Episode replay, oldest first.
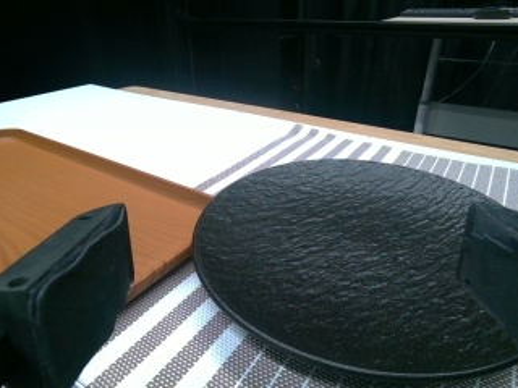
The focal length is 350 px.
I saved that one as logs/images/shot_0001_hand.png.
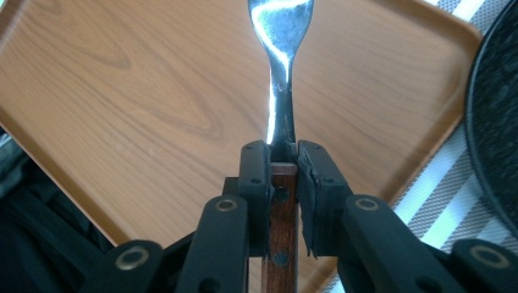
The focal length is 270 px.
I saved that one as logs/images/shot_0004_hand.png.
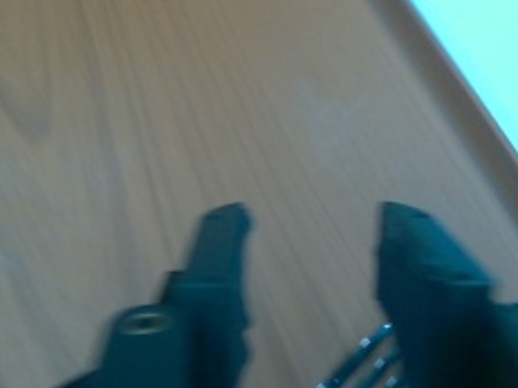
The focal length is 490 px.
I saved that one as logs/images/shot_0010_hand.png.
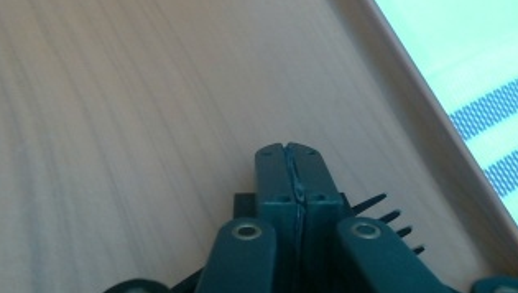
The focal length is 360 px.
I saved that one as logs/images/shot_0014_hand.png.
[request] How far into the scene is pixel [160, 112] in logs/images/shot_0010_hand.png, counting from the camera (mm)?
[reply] 184 mm.
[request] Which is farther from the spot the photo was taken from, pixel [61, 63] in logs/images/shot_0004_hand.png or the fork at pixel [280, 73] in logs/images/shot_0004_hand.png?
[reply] Pixel [61, 63] in logs/images/shot_0004_hand.png.
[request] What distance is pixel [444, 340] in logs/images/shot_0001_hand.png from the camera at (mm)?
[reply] 157 mm.
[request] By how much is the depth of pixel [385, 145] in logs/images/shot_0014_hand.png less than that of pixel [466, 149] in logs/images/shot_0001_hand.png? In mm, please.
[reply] 311 mm.
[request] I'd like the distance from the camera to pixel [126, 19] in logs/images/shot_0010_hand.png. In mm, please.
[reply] 204 mm.
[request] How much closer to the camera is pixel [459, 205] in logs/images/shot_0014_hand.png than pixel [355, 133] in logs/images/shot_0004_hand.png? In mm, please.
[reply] 62 mm.
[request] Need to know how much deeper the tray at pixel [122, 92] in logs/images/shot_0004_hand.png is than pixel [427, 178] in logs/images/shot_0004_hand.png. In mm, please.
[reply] 60 mm.
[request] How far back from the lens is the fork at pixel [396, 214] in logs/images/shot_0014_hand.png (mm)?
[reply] 117 mm.
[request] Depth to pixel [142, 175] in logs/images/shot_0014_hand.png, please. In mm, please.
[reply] 111 mm.
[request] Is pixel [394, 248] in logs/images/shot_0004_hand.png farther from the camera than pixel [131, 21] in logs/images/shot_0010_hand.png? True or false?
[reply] False.
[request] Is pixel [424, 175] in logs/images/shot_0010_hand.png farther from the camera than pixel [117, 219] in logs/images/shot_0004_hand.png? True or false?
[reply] False.
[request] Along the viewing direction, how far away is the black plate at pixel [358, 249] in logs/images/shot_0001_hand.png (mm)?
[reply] 225 mm.
